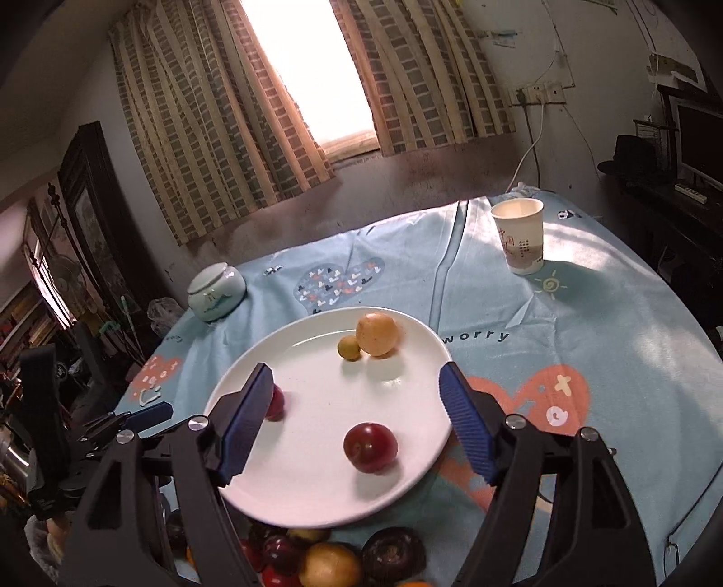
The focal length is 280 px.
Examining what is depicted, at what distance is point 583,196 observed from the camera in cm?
81.9

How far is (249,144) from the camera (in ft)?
2.67

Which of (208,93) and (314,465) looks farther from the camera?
(208,93)

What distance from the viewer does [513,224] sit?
277 mm

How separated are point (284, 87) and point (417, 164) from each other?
1.895ft

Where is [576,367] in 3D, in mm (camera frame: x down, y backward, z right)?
(63, -182, 191)

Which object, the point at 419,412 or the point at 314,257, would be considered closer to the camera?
the point at 419,412

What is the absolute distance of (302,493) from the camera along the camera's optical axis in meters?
0.18

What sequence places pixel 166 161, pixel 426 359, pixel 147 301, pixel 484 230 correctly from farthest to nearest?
pixel 147 301
pixel 166 161
pixel 484 230
pixel 426 359

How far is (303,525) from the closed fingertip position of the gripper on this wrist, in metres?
0.12

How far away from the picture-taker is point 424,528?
138 millimetres

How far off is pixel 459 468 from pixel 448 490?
0.02 meters

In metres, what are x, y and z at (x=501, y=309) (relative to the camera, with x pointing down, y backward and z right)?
(0.016, -0.280, 0.159)

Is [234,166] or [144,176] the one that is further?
[144,176]

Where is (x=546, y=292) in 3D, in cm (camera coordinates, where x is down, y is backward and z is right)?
(-0.3, -26.7, 21.6)

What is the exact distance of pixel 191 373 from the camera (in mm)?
395

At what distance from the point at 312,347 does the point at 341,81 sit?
37.75 inches

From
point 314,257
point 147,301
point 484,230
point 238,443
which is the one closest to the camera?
point 238,443

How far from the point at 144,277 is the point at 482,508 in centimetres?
182.0

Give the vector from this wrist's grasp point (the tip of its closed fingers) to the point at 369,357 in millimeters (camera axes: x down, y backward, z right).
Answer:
(32, -168, 12)

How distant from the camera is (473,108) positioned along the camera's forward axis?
2.182ft

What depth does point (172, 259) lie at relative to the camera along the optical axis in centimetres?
134.0

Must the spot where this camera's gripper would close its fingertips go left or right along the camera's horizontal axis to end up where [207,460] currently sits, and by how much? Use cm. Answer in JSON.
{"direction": "left", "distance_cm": 4.3}

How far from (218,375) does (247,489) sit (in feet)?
0.72

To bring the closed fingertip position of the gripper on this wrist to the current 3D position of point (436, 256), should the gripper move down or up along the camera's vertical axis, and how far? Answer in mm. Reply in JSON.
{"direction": "up", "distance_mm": 97}

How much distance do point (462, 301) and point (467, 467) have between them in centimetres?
19.5

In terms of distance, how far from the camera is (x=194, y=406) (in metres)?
0.33
